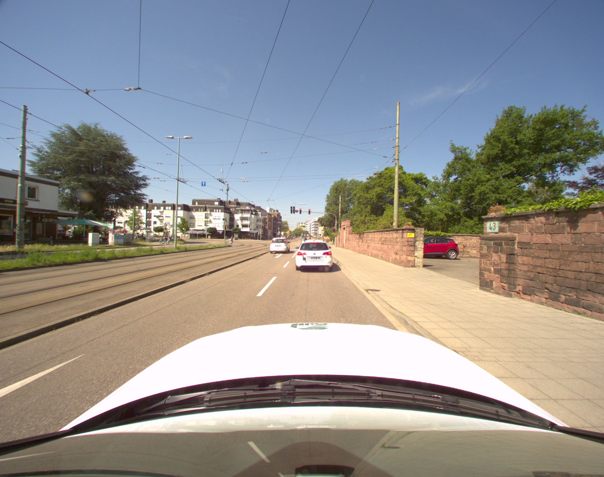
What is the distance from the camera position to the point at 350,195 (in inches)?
1790

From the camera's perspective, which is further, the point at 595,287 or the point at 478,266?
the point at 478,266

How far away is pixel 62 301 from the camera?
521 centimetres

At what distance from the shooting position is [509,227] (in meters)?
5.65

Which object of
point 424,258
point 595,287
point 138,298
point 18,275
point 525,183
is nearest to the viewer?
point 595,287

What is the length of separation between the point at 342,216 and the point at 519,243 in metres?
37.1

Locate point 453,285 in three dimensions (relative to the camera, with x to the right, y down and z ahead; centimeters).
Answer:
(455, 148, 699)

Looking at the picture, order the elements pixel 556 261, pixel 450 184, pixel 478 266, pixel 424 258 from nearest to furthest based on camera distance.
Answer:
pixel 556 261 < pixel 478 266 < pixel 424 258 < pixel 450 184

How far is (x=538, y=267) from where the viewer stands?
16.2 ft

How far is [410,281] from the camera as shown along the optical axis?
7680 millimetres

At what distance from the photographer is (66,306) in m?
4.84

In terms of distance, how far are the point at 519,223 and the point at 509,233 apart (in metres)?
0.34

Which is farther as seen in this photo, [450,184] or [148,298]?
[450,184]

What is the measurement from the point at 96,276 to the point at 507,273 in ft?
42.5

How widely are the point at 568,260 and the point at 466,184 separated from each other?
26.2 metres

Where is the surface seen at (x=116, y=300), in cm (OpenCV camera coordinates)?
(-451, 148, 537)

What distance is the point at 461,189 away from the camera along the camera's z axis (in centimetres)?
2641

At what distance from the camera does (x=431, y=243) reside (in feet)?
54.3

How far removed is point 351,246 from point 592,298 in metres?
21.4

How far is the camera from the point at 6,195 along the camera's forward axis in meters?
21.1

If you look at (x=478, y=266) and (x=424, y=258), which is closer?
(x=478, y=266)

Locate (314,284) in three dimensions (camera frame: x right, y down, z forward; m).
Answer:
(0.26, 1.54, 7.51)

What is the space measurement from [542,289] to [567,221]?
1.47 m
